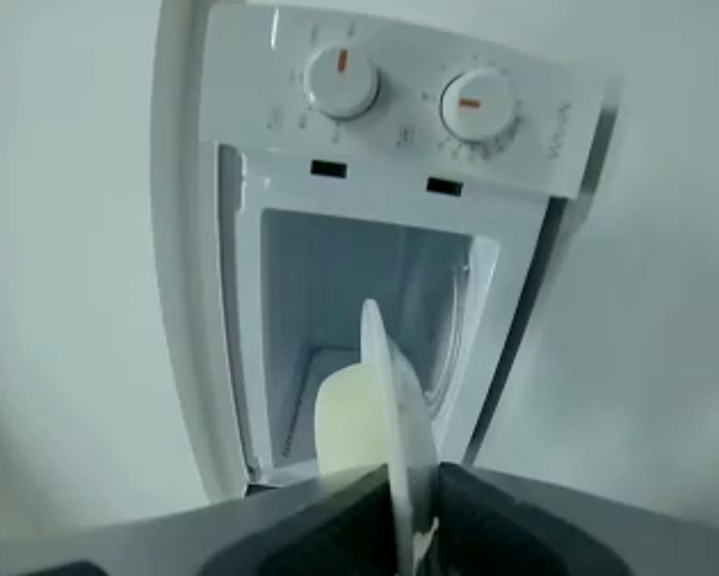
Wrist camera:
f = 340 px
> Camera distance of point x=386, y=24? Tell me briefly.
Point x=386, y=24 sits 15.8 centimetres from the camera.
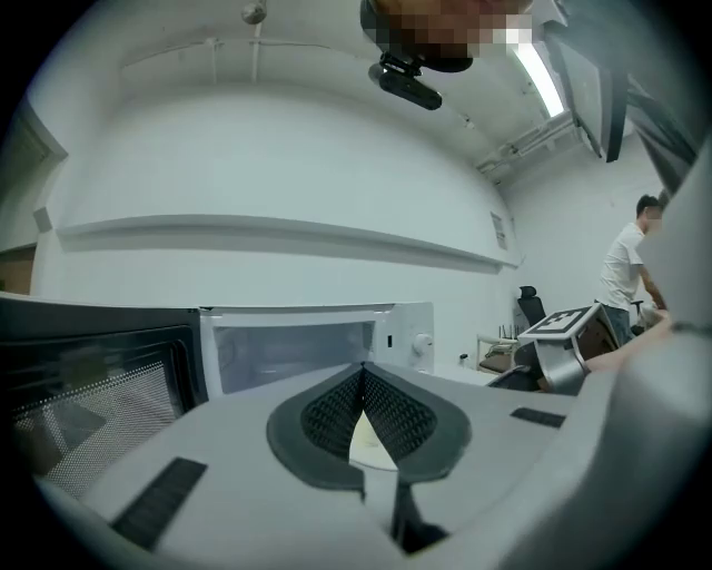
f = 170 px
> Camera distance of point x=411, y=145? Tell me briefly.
Point x=411, y=145 sits 138.7 centimetres from the camera.
